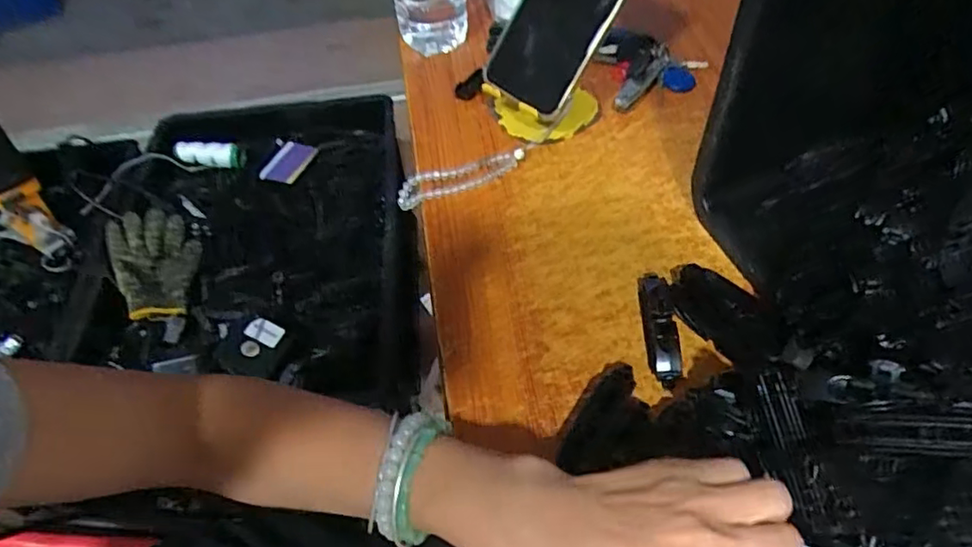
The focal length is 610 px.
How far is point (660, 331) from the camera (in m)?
0.387
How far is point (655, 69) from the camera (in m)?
0.564
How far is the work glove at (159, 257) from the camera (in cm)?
88.1
